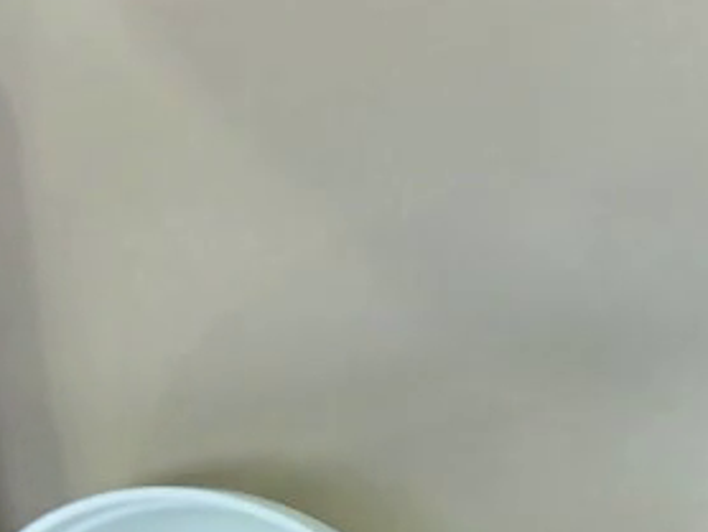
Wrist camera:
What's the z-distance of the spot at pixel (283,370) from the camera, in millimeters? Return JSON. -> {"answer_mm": 183}
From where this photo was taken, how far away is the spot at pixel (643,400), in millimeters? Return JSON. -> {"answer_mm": 178}
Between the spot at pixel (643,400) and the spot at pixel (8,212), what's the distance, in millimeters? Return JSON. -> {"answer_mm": 139}
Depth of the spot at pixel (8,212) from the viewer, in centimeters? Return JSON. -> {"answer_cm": 19.1}
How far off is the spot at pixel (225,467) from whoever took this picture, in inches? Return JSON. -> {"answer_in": 7.1}
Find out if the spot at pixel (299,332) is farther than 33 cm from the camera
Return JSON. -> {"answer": false}
